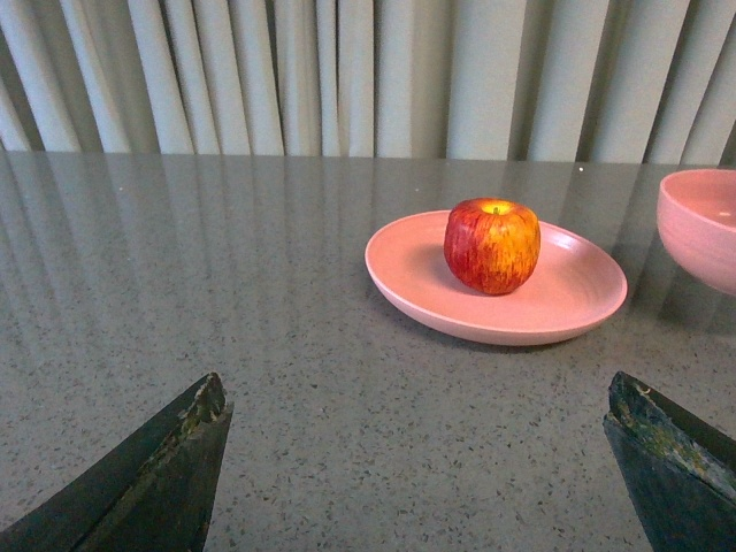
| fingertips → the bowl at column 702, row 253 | 26.8 centimeters |
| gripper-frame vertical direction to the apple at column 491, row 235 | down |
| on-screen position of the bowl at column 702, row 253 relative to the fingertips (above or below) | above |
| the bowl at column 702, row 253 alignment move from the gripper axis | right 19.7 centimeters / down 5.5 centimeters |
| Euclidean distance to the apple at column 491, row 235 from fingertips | 23.3 centimeters |
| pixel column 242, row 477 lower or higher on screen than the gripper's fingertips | lower |
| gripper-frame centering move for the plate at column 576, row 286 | right 15.4 centimeters / down 11.2 centimeters |
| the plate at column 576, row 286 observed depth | 35.6 centimeters |
